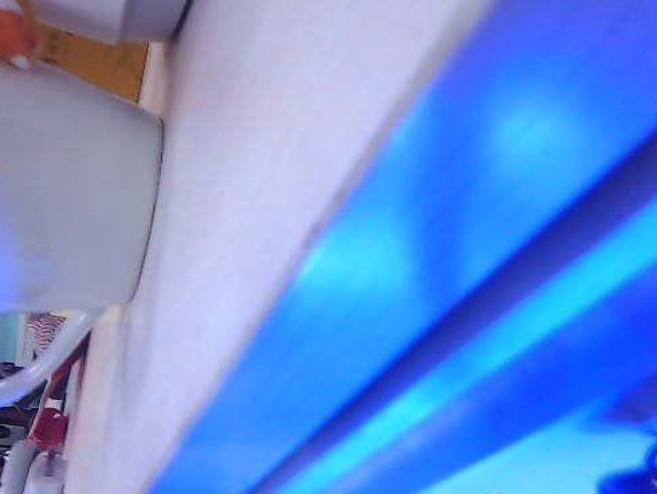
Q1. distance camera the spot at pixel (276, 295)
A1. 0.078 meters

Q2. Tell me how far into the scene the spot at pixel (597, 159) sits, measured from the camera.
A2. 0.061 meters

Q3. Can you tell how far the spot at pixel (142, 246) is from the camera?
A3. 0.213 meters

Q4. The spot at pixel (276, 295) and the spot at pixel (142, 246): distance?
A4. 0.147 meters

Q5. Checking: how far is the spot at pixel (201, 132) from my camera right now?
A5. 0.151 meters

